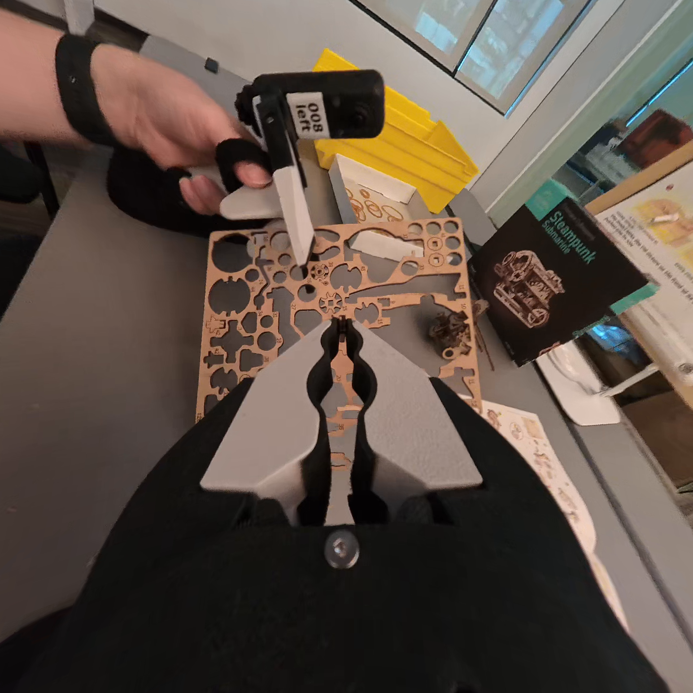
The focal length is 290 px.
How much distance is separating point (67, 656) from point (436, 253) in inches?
8.59

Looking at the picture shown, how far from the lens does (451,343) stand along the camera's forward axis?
1.104ft

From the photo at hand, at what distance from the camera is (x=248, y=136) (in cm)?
22.8

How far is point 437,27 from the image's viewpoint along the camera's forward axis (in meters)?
2.21

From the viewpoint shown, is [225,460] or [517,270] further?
[517,270]

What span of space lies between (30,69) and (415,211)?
480 mm

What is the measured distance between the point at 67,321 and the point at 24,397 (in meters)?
0.06

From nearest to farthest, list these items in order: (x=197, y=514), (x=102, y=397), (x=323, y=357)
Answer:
1. (x=197, y=514)
2. (x=323, y=357)
3. (x=102, y=397)

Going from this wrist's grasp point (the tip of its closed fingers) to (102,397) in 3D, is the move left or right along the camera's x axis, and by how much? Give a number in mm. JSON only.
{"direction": "left", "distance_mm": 151}

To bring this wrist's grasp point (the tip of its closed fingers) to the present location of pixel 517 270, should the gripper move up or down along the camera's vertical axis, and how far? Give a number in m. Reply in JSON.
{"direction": "up", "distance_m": 0.099}

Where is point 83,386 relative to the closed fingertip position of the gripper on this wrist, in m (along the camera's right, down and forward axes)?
(-0.162, 0.038, 0.027)

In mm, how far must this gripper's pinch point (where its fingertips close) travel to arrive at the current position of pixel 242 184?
137

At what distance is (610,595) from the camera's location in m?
0.28

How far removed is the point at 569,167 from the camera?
3.04 m

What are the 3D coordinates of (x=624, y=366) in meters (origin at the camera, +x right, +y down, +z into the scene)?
(2.264, 0.163, 2.367)

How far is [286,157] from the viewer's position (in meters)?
0.19

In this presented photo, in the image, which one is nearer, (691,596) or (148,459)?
(148,459)

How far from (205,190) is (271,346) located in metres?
0.13

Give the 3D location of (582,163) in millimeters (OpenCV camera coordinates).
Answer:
(2306, -1788, 2838)

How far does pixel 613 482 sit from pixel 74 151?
191.8 centimetres

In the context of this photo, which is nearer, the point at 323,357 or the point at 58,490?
the point at 323,357

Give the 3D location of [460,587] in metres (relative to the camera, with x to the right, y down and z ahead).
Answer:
(0.018, 0.038, 0.046)

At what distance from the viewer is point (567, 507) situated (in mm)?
304

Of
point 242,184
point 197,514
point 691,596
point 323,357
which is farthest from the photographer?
point 691,596

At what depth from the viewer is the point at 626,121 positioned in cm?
304.5

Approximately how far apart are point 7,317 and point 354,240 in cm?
32.4

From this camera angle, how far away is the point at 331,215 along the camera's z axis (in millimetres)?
424
